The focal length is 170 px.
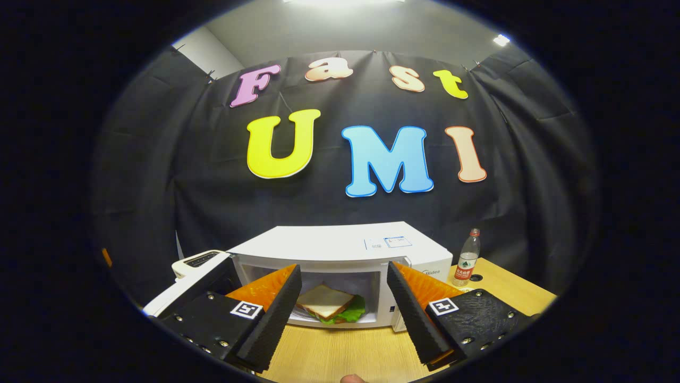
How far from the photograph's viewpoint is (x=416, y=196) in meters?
0.587

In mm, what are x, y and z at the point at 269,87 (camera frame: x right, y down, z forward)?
(-361, -604, 630)

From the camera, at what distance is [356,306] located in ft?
0.982

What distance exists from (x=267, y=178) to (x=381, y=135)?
0.471 metres

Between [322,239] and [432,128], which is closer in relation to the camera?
[322,239]

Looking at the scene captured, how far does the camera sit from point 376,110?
61.5 cm

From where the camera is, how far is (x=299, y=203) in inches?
23.02

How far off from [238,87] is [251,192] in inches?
27.53

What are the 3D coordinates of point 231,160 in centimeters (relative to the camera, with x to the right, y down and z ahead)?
(-47.3, -16.4, 60.3)

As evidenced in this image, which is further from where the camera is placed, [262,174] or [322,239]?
[262,174]

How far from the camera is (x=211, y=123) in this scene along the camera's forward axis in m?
0.622

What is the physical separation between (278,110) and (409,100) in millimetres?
588

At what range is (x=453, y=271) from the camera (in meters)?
0.468

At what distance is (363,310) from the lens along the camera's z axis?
0.285 meters

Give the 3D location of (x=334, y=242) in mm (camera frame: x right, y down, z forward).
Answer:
(-16, 112, 336)

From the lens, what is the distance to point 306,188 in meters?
0.589

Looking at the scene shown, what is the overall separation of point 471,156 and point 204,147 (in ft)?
4.164

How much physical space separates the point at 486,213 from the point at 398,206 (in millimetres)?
450

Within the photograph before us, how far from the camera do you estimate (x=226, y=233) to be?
0.585 m

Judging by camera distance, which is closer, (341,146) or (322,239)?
(322,239)

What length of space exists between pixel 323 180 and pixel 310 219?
163mm
